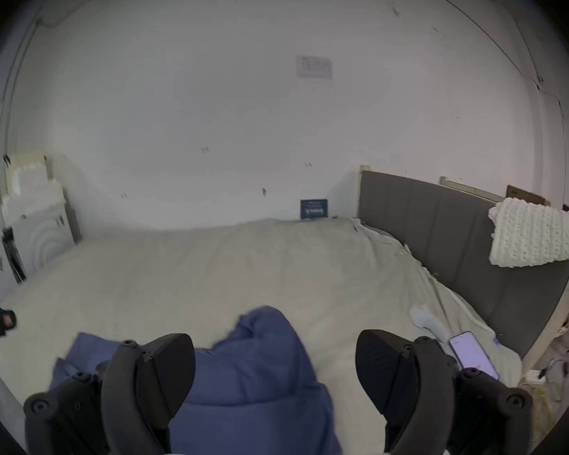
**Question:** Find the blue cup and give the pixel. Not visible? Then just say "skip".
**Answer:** skip

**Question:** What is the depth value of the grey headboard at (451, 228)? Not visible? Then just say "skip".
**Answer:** ~468 millimeters

